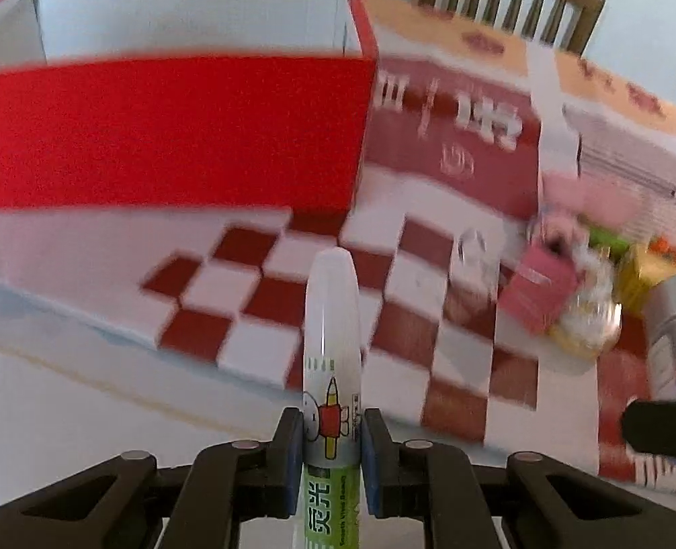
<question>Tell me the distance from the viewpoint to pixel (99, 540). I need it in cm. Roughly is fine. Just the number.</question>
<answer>6</answer>
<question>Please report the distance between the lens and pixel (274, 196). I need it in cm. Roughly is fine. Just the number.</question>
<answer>28</answer>
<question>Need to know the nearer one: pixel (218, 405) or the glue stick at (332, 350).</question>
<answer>glue stick at (332, 350)</answer>
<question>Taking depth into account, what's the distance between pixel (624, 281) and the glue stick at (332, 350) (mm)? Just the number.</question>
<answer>228</answer>
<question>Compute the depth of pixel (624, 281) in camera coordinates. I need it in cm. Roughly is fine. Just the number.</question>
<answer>28</answer>
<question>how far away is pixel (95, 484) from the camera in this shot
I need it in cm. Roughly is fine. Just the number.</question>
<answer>8</answer>
